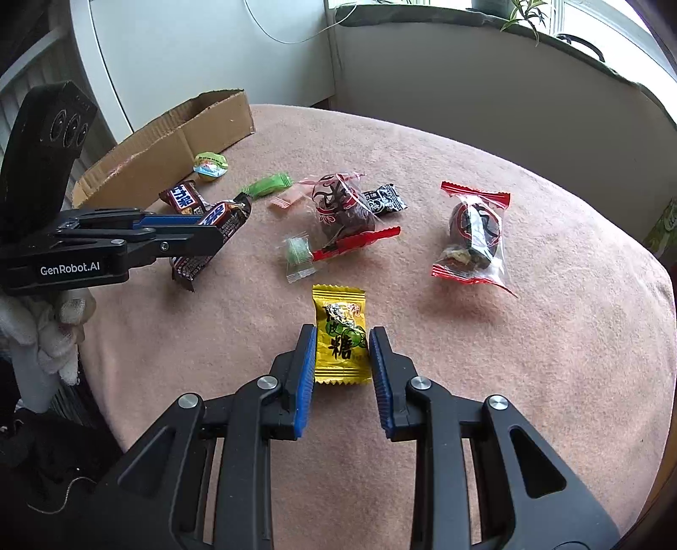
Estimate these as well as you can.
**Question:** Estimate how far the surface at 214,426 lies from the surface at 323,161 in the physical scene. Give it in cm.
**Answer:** 23.2cm

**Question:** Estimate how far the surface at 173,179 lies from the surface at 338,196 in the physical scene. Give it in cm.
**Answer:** 21.8cm

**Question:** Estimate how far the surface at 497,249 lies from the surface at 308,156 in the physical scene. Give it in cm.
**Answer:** 19.4cm

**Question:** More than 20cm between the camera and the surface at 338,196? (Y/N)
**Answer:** N

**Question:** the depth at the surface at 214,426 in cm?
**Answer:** 6.1cm

